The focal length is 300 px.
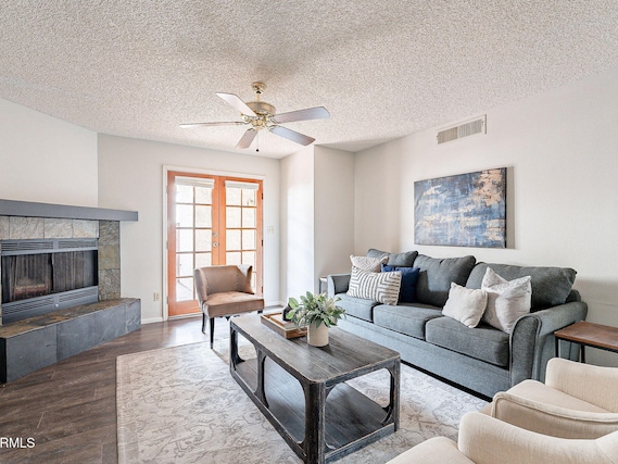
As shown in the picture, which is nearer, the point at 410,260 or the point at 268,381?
the point at 268,381

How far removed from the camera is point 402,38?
2026 millimetres

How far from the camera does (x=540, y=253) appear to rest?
2888 millimetres

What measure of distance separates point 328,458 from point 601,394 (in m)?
1.39

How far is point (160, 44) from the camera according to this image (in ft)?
6.72

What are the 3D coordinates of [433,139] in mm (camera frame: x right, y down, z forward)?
(1552, -1151, 3779)

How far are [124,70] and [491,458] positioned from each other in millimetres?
3232

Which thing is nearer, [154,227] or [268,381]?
[268,381]

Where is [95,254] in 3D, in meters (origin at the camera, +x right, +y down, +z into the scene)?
(-2.83, 0.30, 3.92)

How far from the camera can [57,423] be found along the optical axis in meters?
1.99

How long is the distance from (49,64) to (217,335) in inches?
120

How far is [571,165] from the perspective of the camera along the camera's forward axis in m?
2.69

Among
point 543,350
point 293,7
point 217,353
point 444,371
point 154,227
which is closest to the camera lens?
point 293,7

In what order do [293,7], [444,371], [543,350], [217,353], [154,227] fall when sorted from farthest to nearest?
1. [154,227]
2. [217,353]
3. [444,371]
4. [543,350]
5. [293,7]

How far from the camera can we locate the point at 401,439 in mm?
1839

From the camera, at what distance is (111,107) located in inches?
122

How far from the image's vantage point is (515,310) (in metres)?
2.27

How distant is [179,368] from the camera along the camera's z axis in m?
2.80

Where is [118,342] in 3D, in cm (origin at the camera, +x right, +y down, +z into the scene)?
(-219, 127, 343)

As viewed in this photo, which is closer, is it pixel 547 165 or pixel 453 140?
pixel 547 165

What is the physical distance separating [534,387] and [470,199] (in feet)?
7.18

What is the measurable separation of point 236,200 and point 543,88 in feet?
13.3

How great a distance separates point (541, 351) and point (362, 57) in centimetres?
242
